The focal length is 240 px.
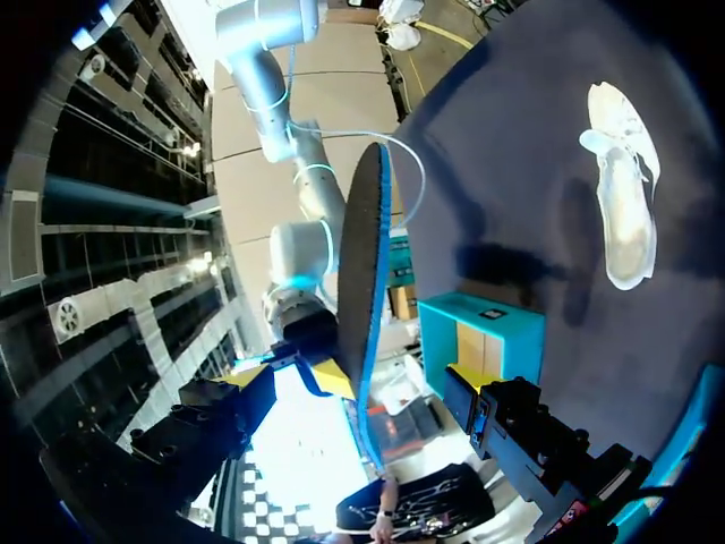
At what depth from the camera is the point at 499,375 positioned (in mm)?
550

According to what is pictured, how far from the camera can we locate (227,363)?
6.265 meters

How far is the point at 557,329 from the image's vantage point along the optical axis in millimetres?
357

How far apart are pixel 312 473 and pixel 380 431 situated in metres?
1.869

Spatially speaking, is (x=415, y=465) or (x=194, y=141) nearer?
(x=415, y=465)

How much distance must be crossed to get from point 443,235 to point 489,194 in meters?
0.262

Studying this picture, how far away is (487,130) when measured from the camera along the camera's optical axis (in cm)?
42.0

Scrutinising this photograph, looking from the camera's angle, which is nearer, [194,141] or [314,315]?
[314,315]

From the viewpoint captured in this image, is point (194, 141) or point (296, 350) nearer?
point (296, 350)

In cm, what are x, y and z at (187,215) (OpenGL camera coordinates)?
(-443.1, 158.3, -482.9)

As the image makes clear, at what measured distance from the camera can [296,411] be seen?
4.099 feet

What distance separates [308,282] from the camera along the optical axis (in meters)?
0.370

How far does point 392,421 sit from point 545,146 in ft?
10.698

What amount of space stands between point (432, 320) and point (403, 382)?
2342 mm

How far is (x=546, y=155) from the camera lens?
299mm

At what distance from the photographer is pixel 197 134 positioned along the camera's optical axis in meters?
4.853

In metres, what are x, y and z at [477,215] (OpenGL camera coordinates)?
(0.304, 0.160, -0.556)
